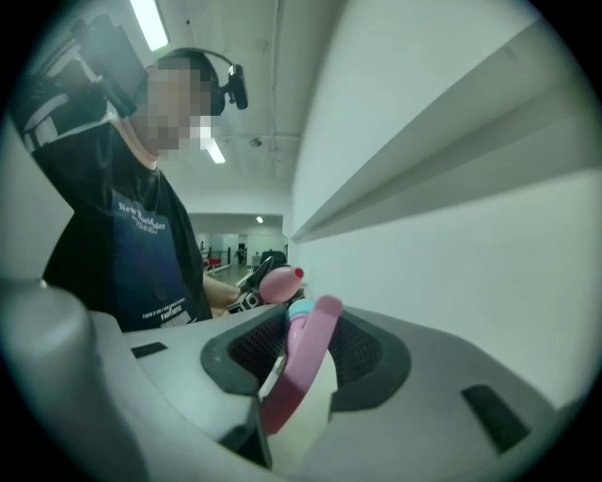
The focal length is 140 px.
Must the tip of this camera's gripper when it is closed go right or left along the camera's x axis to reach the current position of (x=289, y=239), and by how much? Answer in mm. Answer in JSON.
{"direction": "left", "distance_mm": 384}

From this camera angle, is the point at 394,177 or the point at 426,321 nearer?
the point at 426,321

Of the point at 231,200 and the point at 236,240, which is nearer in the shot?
the point at 231,200

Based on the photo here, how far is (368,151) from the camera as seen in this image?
359 millimetres

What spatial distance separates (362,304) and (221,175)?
413.4cm

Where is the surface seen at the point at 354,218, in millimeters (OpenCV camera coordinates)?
(280, -103, 773)

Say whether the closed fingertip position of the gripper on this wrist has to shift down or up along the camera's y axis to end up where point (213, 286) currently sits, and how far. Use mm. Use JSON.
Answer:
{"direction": "down", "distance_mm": 90}

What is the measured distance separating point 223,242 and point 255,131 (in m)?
5.055

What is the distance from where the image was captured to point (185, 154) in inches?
95.81

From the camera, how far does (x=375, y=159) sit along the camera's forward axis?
35.4cm

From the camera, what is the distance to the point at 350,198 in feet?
2.265

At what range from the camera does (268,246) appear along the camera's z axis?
631.1 cm

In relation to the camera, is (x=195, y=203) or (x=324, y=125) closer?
(x=324, y=125)

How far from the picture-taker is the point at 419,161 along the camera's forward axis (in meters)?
0.332

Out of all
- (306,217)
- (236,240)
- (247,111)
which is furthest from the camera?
(236,240)

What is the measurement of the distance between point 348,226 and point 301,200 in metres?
0.938

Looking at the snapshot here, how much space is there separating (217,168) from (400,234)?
4271 mm

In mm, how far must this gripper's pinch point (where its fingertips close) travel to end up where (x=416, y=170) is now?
521

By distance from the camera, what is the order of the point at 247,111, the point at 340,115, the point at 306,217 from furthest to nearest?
the point at 247,111 > the point at 306,217 > the point at 340,115

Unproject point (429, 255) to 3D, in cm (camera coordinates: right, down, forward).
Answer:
(35.5, 5.3, 32.5)

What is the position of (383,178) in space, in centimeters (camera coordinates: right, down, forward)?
(29.2, -21.8, 46.5)

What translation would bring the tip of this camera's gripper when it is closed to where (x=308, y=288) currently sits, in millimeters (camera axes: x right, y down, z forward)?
(64, 636, 1714)

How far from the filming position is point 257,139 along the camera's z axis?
1.937 meters

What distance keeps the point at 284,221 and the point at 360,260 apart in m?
2.955

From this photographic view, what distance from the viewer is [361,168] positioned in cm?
41.2

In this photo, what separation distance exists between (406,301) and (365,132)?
0.564 meters

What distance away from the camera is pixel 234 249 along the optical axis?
5.867 metres
